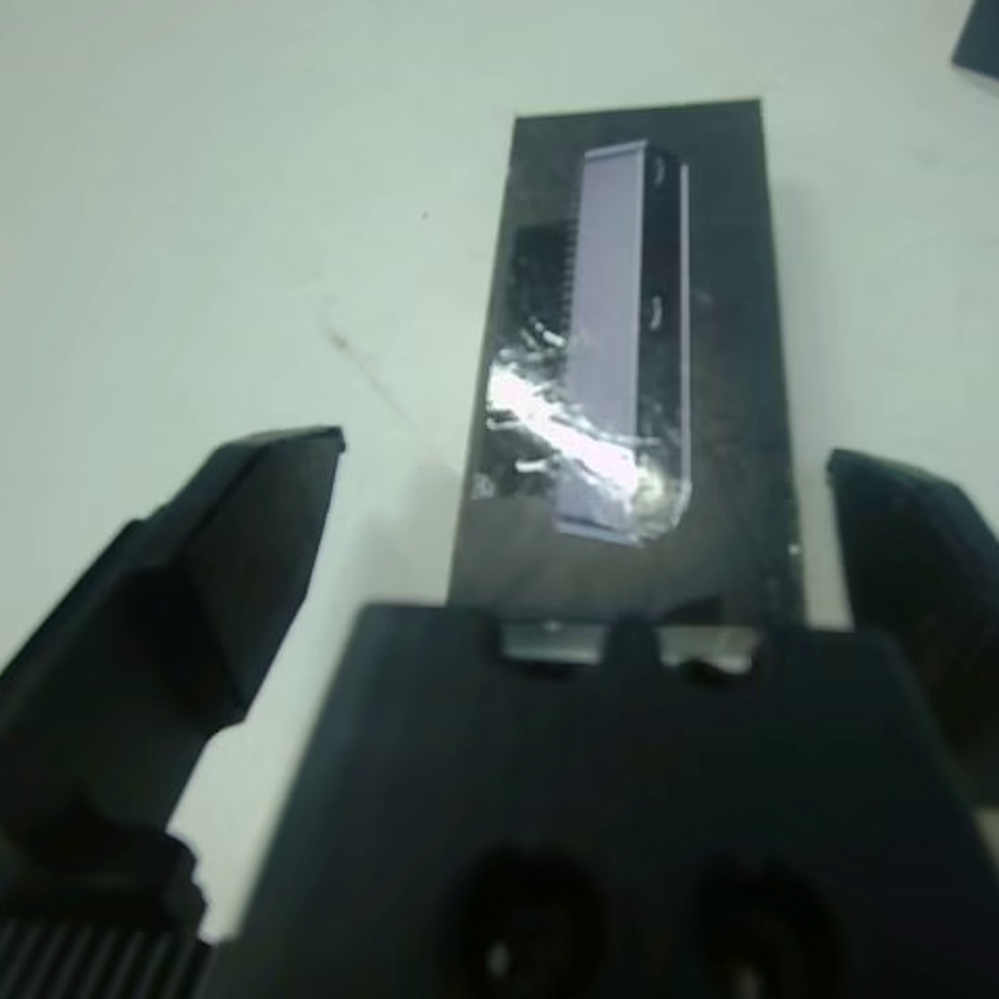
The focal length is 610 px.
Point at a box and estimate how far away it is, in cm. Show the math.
Pixel: (629, 477)
Endpoints: (481, 364), (781, 364)
Size in pixels = 781 - 481 = 300 px
Physical size: about 5.3 cm
Distance = focal length * physical size / size in pixels = 610 * 5.3 / 300 = 10.8 cm
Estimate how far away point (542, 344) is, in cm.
11.4
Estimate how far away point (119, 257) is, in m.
0.185
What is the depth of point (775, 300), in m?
0.111
